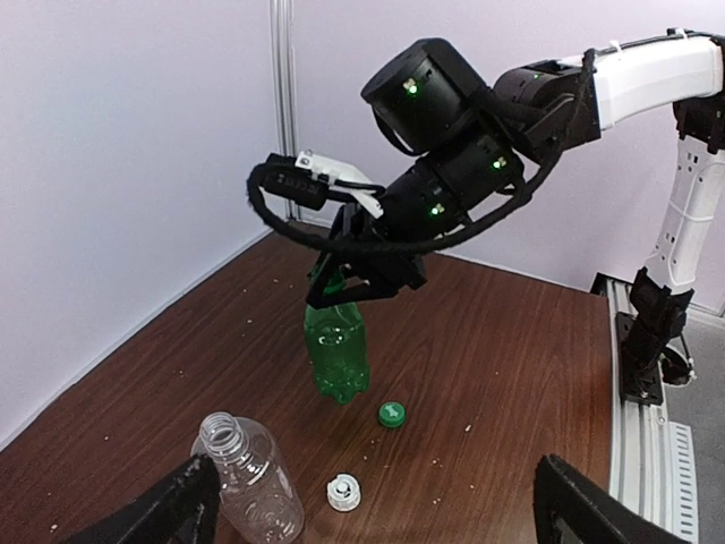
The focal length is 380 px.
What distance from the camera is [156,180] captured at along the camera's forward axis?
1.794ft

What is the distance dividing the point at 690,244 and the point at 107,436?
76.2 centimetres

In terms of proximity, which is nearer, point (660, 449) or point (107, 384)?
point (660, 449)

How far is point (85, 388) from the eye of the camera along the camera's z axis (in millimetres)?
437

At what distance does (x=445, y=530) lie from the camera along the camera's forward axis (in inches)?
12.33

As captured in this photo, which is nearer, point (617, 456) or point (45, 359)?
point (617, 456)

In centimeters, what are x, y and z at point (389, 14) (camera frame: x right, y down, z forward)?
(3.1, -50.0, 58.8)

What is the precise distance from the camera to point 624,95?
0.23 meters

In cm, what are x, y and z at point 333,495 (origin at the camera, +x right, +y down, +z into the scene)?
(-3.7, 20.3, 32.6)

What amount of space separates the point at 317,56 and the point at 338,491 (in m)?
0.77

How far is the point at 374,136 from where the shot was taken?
73.7cm

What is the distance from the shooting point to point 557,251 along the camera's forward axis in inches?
27.20

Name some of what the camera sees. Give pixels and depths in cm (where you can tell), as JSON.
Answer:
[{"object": "green bottle", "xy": [337, 357], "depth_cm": 36.7}, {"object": "white cap", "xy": [342, 492], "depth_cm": 32.9}, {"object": "uncapped clear bottle", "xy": [255, 476]}]

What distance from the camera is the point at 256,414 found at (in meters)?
0.43

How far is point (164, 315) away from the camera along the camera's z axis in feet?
1.90

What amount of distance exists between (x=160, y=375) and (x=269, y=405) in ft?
0.58

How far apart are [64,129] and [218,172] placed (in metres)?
0.32

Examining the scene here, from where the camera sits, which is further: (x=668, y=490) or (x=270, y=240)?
(x=270, y=240)
